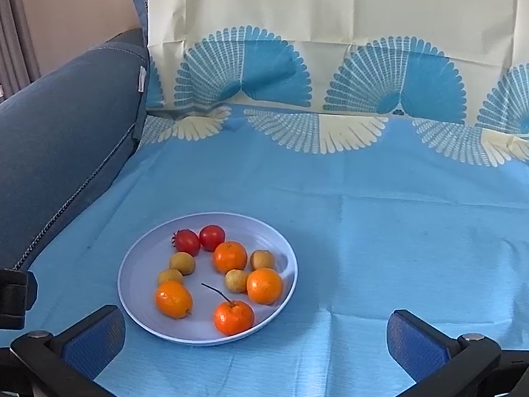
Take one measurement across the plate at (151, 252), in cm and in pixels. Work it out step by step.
Physical span ≈ 19.5 cm
Edge pixels: (117, 279), (296, 279)
Apparent span = 296 − 117 = 179 px
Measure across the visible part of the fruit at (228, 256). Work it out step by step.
Physical span ≈ 3.8 cm
Edge pixels: (212, 260), (246, 252)
Apparent span = √((246 − 212)² + (260 − 252)²) = 35 px
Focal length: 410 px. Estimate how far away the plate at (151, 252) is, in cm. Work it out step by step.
Distance from the camera = focal length × physical span ÷ apparent span = 410 × 19.5 ÷ 179 = 44.7 cm
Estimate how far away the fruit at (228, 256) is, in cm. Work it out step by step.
Distance from the camera = focal length × physical span ÷ apparent span = 410 × 3.8 ÷ 35 = 44.5 cm
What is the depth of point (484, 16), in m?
0.59
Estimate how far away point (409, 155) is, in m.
0.63
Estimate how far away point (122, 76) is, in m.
0.68
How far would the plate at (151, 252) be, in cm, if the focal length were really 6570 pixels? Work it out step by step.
Distance from the camera = focal length × physical span ÷ apparent span = 6570 × 19.5 ÷ 179 = 715.7 cm
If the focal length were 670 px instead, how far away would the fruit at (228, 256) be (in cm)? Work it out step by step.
Distance from the camera = focal length × physical span ÷ apparent span = 670 × 3.8 ÷ 35 = 72.7 cm
